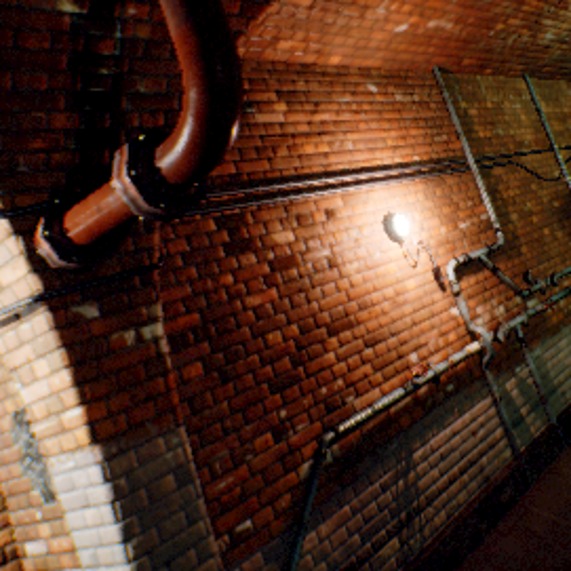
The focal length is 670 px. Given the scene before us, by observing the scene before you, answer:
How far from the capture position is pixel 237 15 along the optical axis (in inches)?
148

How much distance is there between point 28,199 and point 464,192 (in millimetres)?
4401

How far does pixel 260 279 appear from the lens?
4.67 metres

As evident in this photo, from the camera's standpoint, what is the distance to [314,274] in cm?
499

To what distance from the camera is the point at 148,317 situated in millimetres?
3810

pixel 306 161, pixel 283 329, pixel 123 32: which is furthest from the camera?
pixel 306 161

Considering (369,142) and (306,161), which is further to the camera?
(369,142)

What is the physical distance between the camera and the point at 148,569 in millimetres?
3578

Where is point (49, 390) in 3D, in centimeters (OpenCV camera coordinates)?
(-108, 46, 369)

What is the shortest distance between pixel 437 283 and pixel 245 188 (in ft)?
6.86

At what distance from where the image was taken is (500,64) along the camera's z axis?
24.8 ft

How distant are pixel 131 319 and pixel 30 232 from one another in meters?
0.66

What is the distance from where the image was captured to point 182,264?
432cm

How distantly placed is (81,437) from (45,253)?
0.88 m

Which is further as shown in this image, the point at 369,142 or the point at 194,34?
the point at 369,142

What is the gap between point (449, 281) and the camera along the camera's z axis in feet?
19.4

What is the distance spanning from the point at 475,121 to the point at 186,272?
169 inches

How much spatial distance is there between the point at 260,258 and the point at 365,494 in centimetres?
172

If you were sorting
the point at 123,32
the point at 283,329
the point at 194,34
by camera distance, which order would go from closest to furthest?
the point at 194,34 → the point at 123,32 → the point at 283,329

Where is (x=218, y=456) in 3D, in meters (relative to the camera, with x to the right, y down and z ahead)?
(-0.32, 0.91, 4.16)

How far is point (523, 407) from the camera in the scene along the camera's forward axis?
623 centimetres

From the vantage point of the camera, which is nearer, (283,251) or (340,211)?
(283,251)

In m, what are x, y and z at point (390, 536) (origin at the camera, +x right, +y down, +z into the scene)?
(0.75, 1.64, 4.82)
